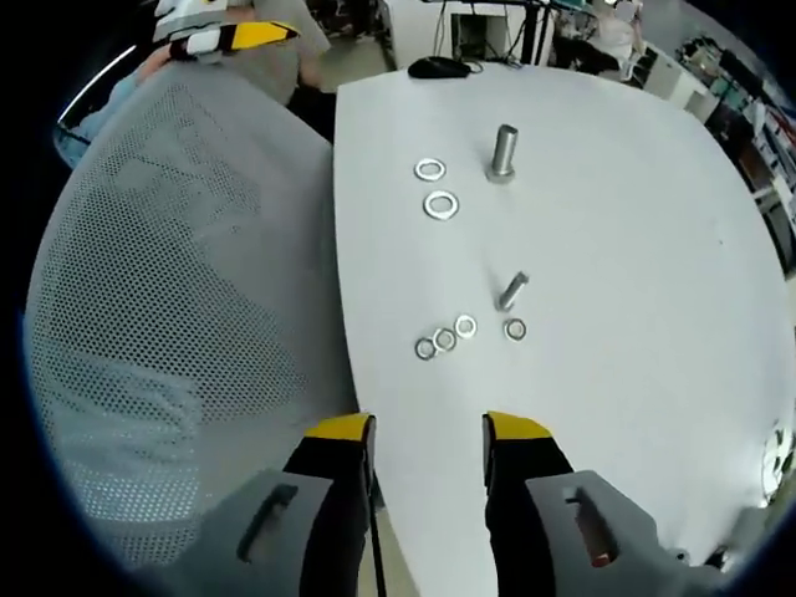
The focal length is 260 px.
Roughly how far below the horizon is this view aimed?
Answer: 70°.
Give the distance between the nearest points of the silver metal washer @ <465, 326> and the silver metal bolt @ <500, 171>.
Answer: 149 millimetres.
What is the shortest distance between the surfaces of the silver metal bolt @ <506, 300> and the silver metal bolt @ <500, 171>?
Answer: 132 millimetres.
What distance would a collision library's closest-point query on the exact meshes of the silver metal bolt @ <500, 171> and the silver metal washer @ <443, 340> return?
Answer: 165 millimetres.
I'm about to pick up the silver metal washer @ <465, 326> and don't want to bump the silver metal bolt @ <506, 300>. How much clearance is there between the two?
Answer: 23 millimetres.
